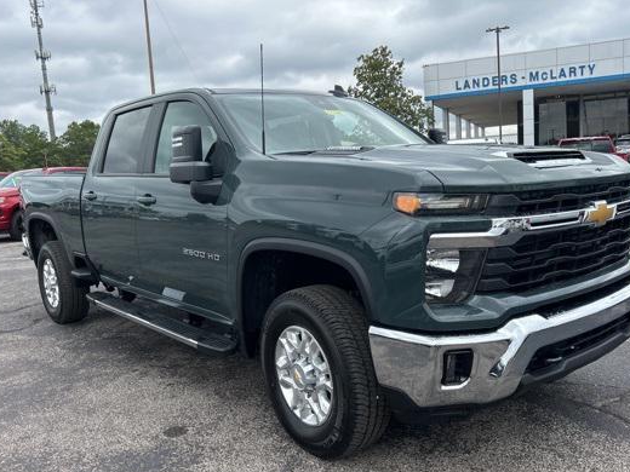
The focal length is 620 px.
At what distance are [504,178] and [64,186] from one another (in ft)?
14.2

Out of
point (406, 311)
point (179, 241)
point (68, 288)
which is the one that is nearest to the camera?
point (406, 311)

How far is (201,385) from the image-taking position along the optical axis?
14.1 ft

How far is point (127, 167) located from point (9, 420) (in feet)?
6.42

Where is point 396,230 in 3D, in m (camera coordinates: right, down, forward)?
(0.34, -0.02, 2.61)

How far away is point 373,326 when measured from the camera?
2745 mm

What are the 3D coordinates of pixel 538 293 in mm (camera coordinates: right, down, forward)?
(1010, 260, 2783)

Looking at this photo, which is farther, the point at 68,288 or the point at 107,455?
the point at 68,288

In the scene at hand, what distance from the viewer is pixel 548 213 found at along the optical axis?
9.02 feet

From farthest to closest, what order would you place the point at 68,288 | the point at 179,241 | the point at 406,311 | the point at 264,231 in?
the point at 68,288 → the point at 179,241 → the point at 264,231 → the point at 406,311

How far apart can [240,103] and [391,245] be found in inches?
70.9

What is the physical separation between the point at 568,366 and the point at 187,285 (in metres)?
2.32

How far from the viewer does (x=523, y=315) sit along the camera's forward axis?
8.84 feet

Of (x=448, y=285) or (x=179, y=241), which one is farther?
(x=179, y=241)

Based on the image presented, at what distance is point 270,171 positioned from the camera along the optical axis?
10.9ft

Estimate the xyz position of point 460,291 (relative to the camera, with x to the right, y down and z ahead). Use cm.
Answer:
(62, 24, 264)

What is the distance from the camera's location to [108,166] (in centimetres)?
515

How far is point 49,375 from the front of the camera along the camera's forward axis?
15.4 feet

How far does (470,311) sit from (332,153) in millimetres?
1324

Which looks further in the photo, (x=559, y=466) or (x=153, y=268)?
(x=153, y=268)

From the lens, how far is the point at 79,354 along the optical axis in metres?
5.21

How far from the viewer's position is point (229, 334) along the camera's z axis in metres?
3.76

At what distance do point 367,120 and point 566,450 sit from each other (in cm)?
253
